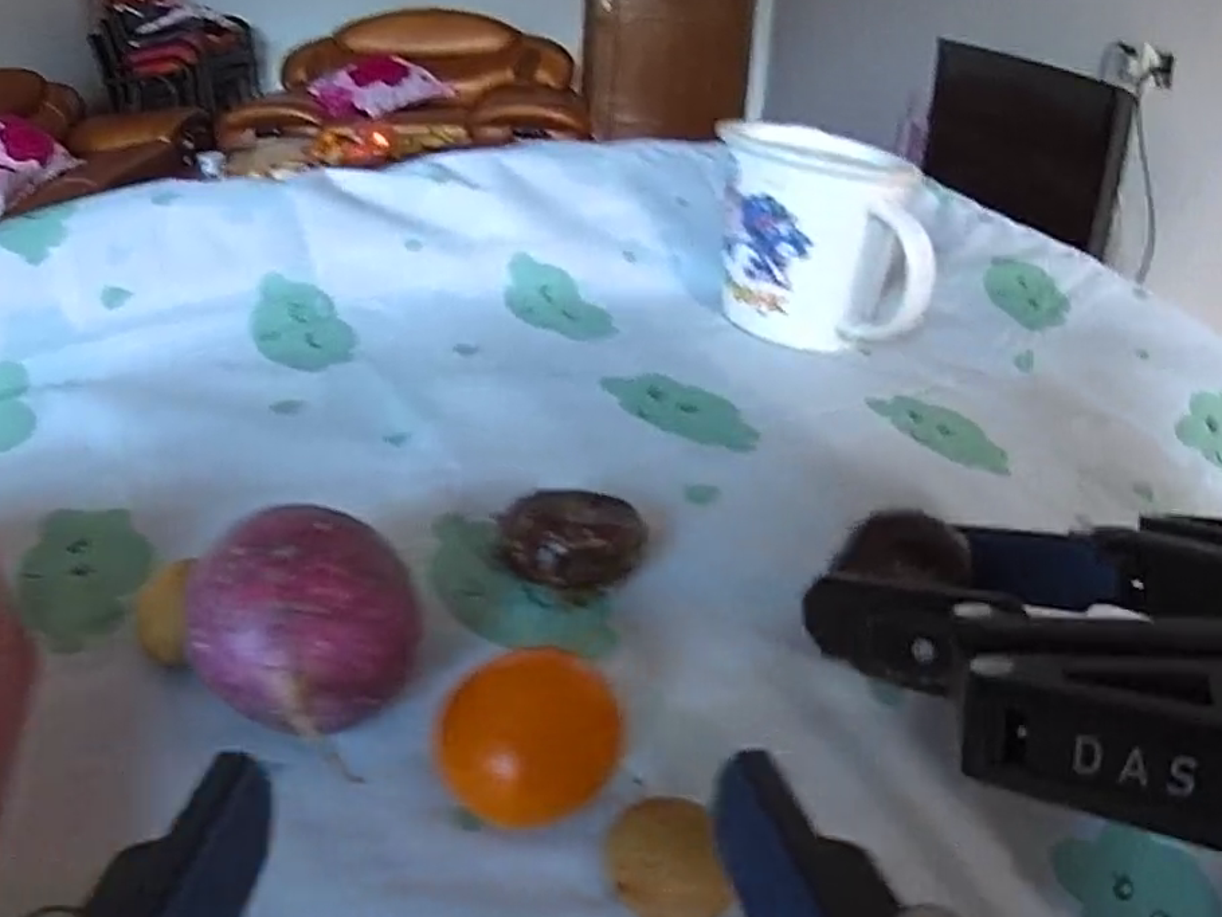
The dark wrinkled fruit at x=579, y=543 is approximately 1.5 in in width.
From the look of it, the orange at x=527, y=737 is 6.1 in from the camera.
In reality, the orange at x=527, y=737 is 1.5 in wide.
Between the dark wrinkled fruit at x=579, y=543 and the small brown-yellow fruit at x=661, y=853, the one that comes first in depth is the small brown-yellow fruit.
